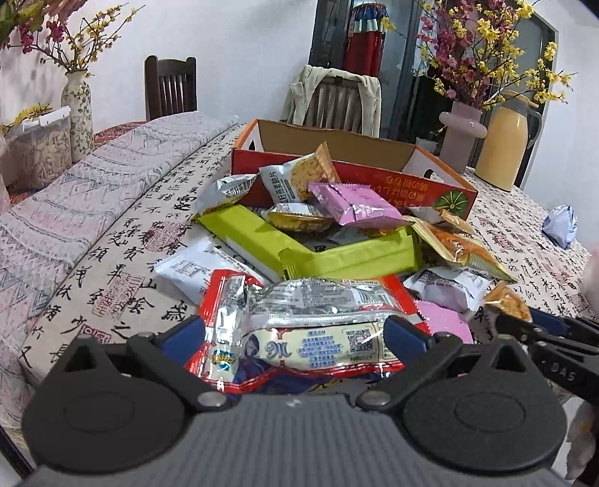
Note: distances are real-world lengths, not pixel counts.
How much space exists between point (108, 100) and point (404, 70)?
2.181m

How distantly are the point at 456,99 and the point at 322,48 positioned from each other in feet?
5.106

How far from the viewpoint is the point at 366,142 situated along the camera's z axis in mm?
496

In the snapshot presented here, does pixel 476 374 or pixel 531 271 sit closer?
pixel 476 374

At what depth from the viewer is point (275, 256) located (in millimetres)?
226

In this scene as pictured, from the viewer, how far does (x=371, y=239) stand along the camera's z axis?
0.781ft

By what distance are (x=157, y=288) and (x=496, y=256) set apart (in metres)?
0.418

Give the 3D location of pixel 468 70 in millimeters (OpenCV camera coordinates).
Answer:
(445, -458, 508)

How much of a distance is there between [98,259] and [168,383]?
0.223 metres

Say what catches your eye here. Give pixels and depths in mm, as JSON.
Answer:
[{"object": "folded runner", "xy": [93, 188], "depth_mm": 322}, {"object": "open red cardboard box", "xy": [374, 180], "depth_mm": 310}, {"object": "pink wafer pack", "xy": [352, 206], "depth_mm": 236}]

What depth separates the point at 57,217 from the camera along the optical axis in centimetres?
25.4

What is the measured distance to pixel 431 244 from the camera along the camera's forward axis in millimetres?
244

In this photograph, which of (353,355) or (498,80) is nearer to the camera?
(353,355)

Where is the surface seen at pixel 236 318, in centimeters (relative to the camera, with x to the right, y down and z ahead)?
(-3.8, 4.5, 17.3)

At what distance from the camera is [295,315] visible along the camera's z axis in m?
0.164

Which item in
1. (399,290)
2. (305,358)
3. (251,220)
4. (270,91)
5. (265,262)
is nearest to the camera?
(305,358)

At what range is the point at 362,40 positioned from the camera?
1235mm

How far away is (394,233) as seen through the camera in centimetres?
25.4
